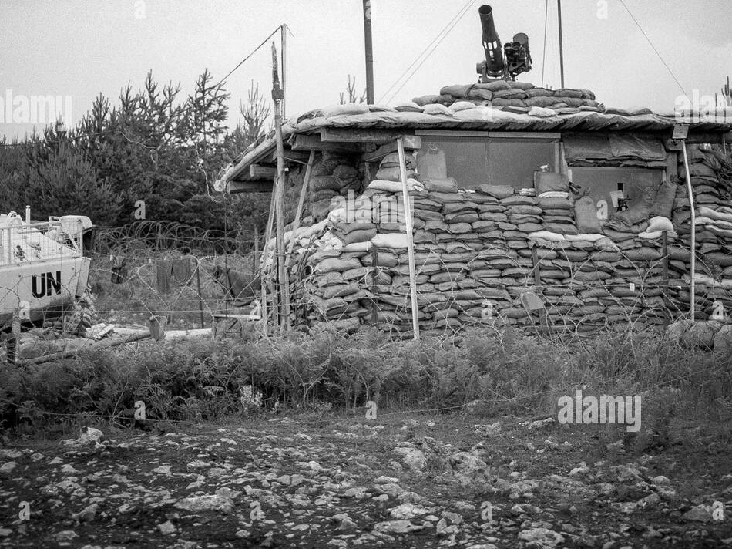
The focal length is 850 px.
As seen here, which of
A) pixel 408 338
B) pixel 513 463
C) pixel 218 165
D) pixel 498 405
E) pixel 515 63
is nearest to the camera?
pixel 513 463

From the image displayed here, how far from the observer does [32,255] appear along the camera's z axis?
9611 mm

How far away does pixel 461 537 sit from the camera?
3.97 metres

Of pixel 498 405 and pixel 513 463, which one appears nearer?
pixel 513 463

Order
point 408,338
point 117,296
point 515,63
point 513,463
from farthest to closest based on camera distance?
point 117,296, point 515,63, point 408,338, point 513,463

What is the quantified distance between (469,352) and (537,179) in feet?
10.8

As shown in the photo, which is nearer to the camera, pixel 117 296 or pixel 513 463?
pixel 513 463

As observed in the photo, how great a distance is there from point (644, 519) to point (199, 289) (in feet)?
23.1

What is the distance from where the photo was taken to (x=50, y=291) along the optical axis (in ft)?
32.1

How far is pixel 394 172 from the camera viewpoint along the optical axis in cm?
913

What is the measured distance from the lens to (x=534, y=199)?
947cm

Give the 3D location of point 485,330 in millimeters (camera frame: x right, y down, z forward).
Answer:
(1161, 540, 8279)

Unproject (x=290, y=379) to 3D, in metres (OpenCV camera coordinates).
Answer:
(-0.58, 0.80, 6.57)

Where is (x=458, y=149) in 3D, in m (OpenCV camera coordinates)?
(1.07, -1.45, 9.87)

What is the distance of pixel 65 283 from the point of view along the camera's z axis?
10.1 meters

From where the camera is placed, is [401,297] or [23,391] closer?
[23,391]

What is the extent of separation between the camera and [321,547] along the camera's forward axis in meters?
3.85

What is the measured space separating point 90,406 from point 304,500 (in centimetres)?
228

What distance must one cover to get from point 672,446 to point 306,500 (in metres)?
2.26

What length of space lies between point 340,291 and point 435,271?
3.43 ft

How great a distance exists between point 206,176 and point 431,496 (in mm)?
17675

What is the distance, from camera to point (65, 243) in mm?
10622

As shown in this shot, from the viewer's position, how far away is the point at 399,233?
9.04 metres
